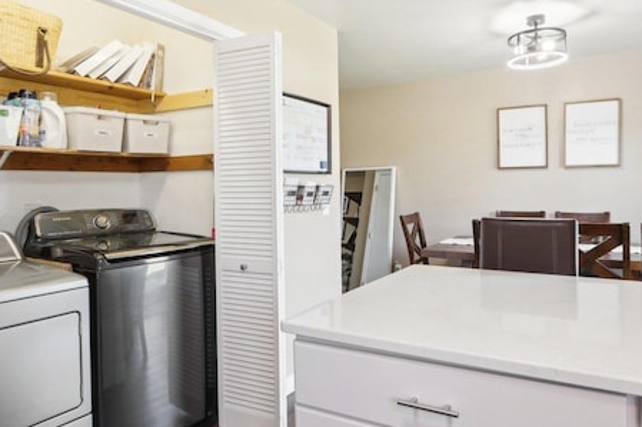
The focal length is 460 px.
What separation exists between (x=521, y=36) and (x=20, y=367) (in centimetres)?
310

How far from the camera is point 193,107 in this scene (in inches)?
103

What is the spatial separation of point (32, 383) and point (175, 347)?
2.00 feet

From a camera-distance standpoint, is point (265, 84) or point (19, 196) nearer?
point (265, 84)

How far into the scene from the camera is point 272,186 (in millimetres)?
2059

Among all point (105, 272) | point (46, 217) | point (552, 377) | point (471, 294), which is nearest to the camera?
point (552, 377)

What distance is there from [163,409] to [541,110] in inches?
146

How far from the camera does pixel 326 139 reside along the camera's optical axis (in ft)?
9.93

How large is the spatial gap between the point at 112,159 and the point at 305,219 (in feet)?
3.88

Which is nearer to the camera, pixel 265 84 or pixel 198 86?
pixel 265 84

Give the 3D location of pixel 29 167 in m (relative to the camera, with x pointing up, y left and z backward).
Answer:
(0.24, 1.50, -2.50)

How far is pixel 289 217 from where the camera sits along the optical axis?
8.92ft

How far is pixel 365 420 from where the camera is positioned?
1.04 meters

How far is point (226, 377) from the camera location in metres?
2.29

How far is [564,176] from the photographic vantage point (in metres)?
3.92

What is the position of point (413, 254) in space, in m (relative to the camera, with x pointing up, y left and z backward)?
(-0.36, -0.82, -3.97)

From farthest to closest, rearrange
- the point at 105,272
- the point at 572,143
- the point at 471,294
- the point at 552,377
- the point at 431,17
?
the point at 572,143 > the point at 431,17 > the point at 105,272 > the point at 471,294 > the point at 552,377

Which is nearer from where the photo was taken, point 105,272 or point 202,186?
point 105,272

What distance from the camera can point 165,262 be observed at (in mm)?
2146

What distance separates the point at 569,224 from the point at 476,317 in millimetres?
888

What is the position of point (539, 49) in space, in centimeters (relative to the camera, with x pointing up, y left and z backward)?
(106, -141, -281)

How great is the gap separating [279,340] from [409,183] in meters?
3.04

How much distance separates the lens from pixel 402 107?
4.78 m
